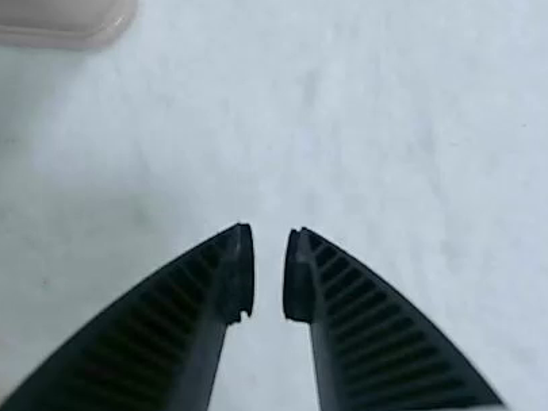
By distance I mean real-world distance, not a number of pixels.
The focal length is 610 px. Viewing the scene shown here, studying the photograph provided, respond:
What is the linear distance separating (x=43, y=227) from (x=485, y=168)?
13.7cm

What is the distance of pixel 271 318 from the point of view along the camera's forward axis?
0.620 ft

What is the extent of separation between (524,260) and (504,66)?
60 mm

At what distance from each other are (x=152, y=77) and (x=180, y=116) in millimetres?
16

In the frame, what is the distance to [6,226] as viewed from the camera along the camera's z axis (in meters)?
0.191

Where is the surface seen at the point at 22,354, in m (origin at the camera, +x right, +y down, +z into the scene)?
(-0.076, 0.045, 0.190)

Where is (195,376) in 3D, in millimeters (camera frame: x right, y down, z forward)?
(-13, 27, 101)

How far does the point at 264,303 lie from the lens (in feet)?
0.621

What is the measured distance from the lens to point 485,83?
0.624ft

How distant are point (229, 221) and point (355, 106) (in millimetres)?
53

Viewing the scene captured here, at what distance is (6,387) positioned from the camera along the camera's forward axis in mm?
189

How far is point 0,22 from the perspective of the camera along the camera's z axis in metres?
0.183

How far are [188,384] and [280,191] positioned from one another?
10.0 centimetres

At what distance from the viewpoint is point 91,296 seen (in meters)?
0.190

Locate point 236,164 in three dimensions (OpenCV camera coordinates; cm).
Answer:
(-1.2, -1.3, 19.1)

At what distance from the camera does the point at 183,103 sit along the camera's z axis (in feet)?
0.629

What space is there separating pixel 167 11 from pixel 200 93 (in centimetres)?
2.9

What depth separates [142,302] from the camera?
107 mm
